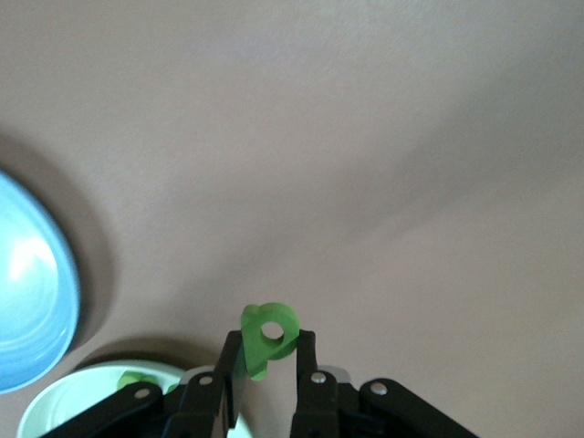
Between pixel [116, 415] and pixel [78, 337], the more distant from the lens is pixel [78, 337].
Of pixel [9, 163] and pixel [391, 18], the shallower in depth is pixel [391, 18].
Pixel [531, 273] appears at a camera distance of 26.0 centimeters.
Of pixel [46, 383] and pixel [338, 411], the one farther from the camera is pixel [46, 383].
